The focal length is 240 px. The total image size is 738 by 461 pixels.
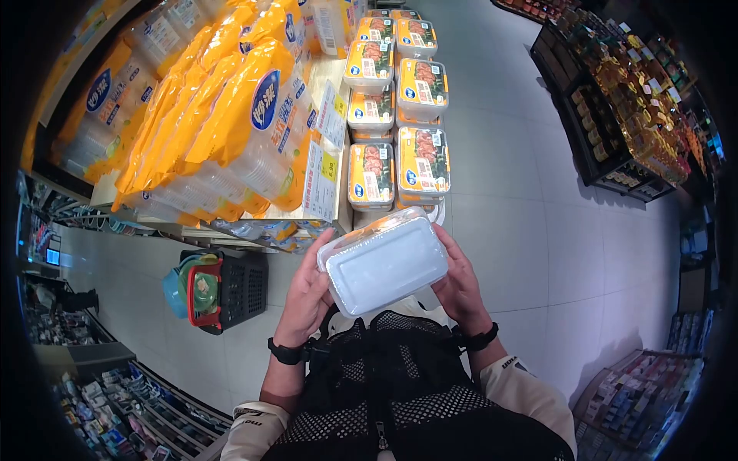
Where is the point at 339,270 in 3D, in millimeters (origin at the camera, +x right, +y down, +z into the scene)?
(-40, 47, 271)

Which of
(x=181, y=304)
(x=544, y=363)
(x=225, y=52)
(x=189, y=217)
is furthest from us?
(x=544, y=363)

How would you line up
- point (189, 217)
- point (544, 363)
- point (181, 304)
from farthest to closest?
1. point (544, 363)
2. point (181, 304)
3. point (189, 217)

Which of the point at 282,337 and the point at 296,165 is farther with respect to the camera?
the point at 296,165

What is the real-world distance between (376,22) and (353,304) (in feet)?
2.571

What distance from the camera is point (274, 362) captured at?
319 millimetres

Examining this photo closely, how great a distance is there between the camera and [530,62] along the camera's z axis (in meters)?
1.807

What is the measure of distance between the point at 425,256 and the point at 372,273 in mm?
66

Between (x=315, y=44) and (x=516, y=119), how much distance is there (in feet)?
5.948

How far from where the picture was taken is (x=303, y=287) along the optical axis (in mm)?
322

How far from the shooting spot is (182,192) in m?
0.335

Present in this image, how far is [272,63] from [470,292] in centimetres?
48.1

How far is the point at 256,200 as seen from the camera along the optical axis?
1.475 feet

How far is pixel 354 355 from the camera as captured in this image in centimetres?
38.6

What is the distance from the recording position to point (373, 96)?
0.549 meters

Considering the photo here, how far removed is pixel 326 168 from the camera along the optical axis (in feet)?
1.527

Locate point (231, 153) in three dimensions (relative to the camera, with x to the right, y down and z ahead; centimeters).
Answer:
(-19.6, -10.5, 27.1)

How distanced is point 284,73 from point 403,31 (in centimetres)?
43.8

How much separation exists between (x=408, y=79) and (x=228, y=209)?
1.647 ft

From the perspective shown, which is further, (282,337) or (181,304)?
(181,304)

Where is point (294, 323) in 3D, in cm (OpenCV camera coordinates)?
(-11.4, 13.3, 30.5)

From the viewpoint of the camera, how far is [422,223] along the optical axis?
0.279 metres

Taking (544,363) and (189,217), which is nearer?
(189,217)
